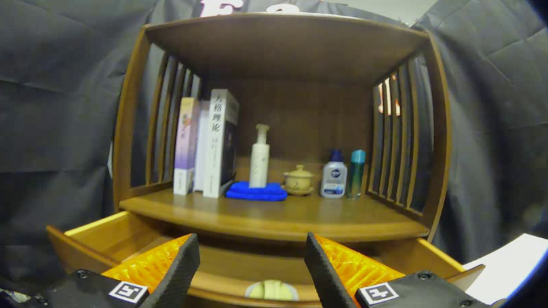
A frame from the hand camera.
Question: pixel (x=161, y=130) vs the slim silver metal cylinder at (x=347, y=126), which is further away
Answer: I don't see a slim silver metal cylinder.

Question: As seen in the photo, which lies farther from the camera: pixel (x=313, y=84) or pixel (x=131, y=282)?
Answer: Pixel (x=313, y=84) lies farther out.

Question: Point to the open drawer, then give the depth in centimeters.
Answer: (x=253, y=277), 31.3 cm

